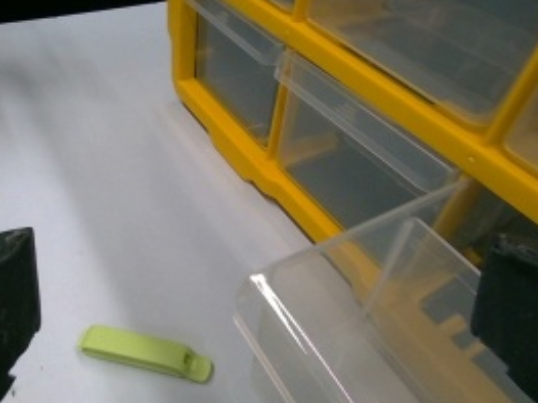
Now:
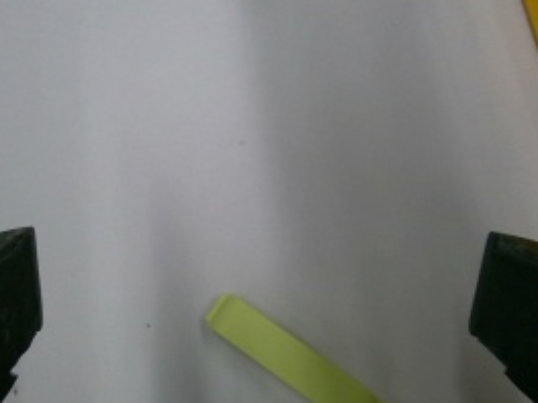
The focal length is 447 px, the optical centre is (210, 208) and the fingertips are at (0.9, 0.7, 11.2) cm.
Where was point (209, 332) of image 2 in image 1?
[83, 354]
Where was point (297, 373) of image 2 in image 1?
[140, 349]
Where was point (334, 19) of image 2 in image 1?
[118, 178]
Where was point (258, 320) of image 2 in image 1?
[110, 330]
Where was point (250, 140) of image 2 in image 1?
[85, 248]
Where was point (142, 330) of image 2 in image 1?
[38, 371]
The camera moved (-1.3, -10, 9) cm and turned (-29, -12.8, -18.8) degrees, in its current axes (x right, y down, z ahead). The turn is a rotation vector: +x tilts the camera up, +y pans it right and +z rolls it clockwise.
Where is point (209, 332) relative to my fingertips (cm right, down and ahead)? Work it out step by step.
In image 1: (83, 354)
Lens distortion: small
With the camera's turn undone = (83, 354) rotated by (29, 12.8, 18.8) degrees = (186, 94)
Shift in y = 94 - 332 = -238 px
Pixels from centre = 94 - 208 = -114 px
Depth = (focal length * move down - pixels from centre * move ahead) / shift = (447 * (-10) - (-114) * 9) / (-238) = (-4470 - (-1026)) / (-238) = -3444 / (-238) = 14.5 cm
Right of the camera = (x - centre x) * depth / focal length = (209 - 210) * 14.5 / 447 = 0.0 cm
Down from the camera = (y - centre y) * depth / focal length = (332 - 208) * 14.5 / 447 = 4.0 cm
From the fingertips = (right, down, depth) - fingertips = (0.0, 4.0, 14.5) - (0.9, 0.7, 11.2) = (-0.9, 3.3, 3.3) cm
Between the fingers? no
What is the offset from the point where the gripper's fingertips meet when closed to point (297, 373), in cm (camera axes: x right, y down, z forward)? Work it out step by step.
In image 1: (140, 349)
Lens distortion: small
With the camera's turn undone = (140, 349) rotated by (29, 12.8, 18.8) degrees = (238, 107)
Shift in y = 107 - 373 = -266 px
Pixels from centre = 107 - 208 = -101 px
Depth = (focal length * move down - pixels from centre * move ahead) / shift = (447 * (-10) - (-101) * 9) / (-266) = (-4470 - (-909)) / (-266) = -3561 / (-266) = 13.4 cm
Right of the camera = (x - centre x) * depth / focal length = (297 - 210) * 13.4 / 447 = 2.6 cm
Down from the camera = (y - centre y) * depth / focal length = (373 - 208) * 13.4 / 447 = 4.9 cm
From the fingertips = (right, down, depth) - fingertips = (2.6, 4.9, 13.4) - (0.9, 0.7, 11.2) = (1.7, 4.2, 2.2) cm
Between the fingers? no
